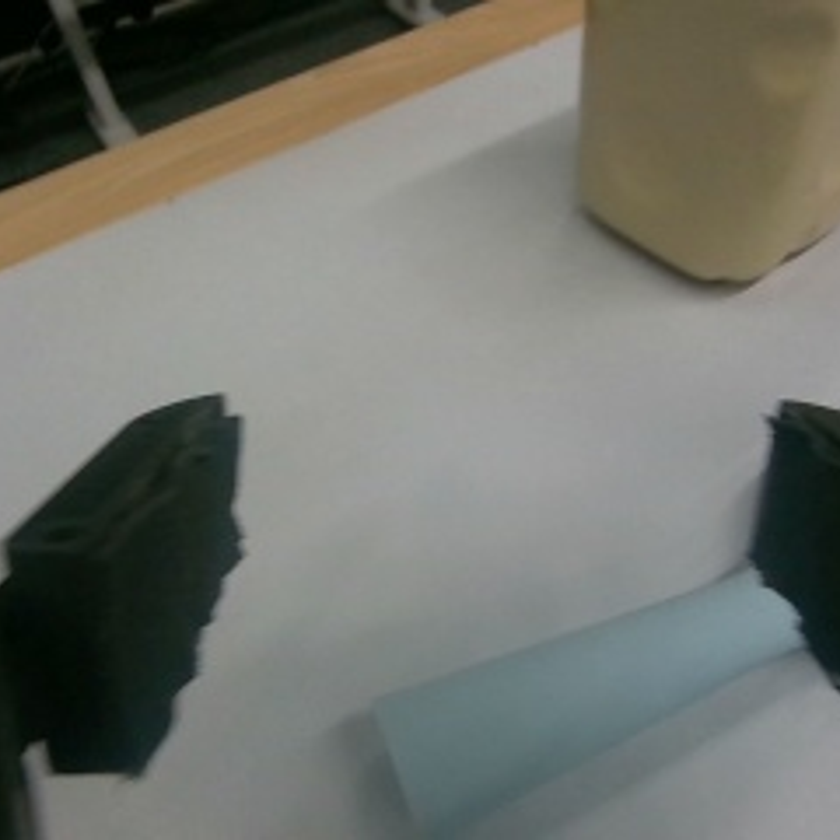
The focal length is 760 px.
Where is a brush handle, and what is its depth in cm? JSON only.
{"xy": [502, 726], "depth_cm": 15.4}
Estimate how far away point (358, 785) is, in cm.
17.2
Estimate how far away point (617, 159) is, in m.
0.25
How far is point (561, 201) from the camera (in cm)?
30.1
